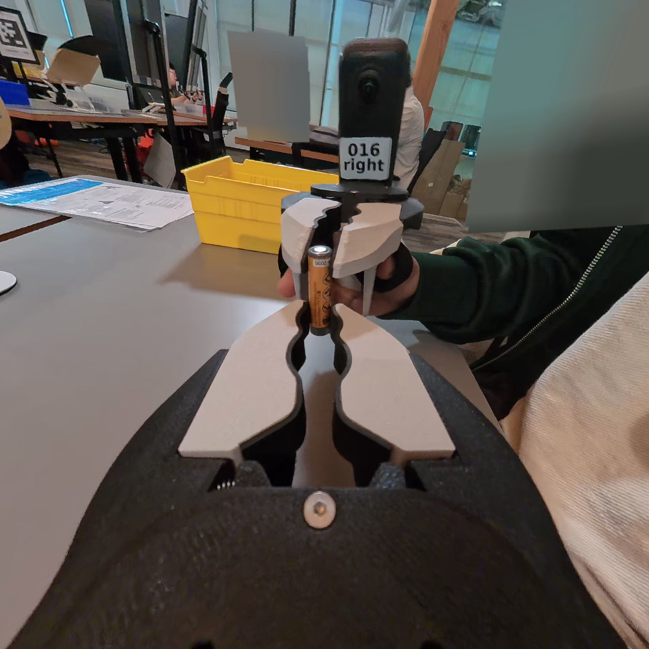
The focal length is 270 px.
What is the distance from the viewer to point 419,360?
0.296ft

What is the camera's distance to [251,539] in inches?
1.82

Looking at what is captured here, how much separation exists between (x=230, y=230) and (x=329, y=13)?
711.8cm

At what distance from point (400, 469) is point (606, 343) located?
0.274 m

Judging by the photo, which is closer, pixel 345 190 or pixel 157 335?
pixel 345 190

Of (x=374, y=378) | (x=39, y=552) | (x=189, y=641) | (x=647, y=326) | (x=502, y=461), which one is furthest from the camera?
(x=647, y=326)

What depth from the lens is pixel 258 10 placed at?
493.4 cm

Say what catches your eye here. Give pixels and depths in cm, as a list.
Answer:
- grey table [105,316]: 26.8 cm
- yellow bin [239,210]: 39.5 cm

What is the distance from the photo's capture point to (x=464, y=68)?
15.336 feet

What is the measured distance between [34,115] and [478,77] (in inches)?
243.43

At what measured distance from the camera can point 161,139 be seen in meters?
2.643

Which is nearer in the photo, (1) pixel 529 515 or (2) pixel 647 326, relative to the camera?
(1) pixel 529 515

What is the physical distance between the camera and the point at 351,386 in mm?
81

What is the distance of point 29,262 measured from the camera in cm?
31.9

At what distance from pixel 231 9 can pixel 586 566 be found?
25.544 ft

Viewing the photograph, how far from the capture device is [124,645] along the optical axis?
0.037 m

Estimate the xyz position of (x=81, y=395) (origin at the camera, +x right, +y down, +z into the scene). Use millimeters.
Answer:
(-176, 51, 197)

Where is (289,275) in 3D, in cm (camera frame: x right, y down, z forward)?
(-2.2, -3.1, 17.3)
